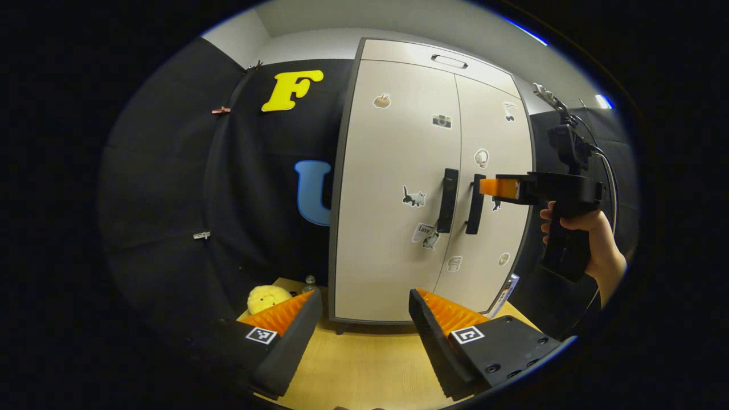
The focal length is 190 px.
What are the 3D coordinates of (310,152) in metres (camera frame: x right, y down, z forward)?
(-0.225, -0.262, 0.719)

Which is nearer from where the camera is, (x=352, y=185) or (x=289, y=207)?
(x=352, y=185)

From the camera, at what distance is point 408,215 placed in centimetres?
37.4

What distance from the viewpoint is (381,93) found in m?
0.340

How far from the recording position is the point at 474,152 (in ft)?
1.133

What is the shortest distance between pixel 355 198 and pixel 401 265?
20.1 centimetres

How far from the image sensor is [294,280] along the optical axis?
2.603ft

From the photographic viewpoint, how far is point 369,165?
36.2cm

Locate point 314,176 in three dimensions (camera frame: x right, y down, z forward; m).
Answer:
(-0.206, -0.145, 0.735)

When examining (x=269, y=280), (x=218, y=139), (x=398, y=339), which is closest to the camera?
(x=398, y=339)

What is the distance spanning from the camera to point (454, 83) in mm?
326

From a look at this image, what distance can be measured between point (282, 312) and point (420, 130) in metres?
0.411

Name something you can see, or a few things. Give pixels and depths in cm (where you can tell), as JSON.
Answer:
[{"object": "beige double-door shoe cabinet", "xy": [398, 188], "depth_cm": 36.7}, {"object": "small bottle", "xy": [309, 281], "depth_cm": 52.4}, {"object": "thin box", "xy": [508, 287]}, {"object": "yellow plush toy", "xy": [267, 297], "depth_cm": 48.9}]

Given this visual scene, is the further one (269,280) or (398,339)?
(269,280)

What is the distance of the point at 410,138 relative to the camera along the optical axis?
0.352 metres

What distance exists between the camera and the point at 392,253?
15.24 inches

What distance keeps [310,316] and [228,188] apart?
0.866 metres

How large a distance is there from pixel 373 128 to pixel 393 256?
0.319 meters
